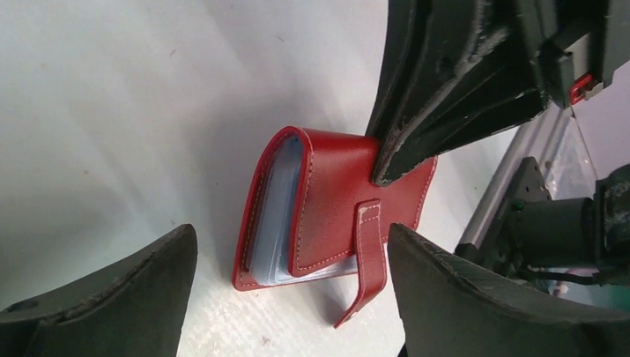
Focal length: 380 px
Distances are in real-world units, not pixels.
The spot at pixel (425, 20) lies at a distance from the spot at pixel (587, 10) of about 5 cm.
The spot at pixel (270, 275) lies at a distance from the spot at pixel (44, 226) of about 9 cm.
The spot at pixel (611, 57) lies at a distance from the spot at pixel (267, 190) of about 13 cm.
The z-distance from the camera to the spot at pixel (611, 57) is 13 cm.
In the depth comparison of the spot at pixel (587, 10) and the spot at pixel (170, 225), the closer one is the spot at pixel (587, 10).
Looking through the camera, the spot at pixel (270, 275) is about 17 cm away.
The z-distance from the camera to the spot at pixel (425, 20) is 13 cm.
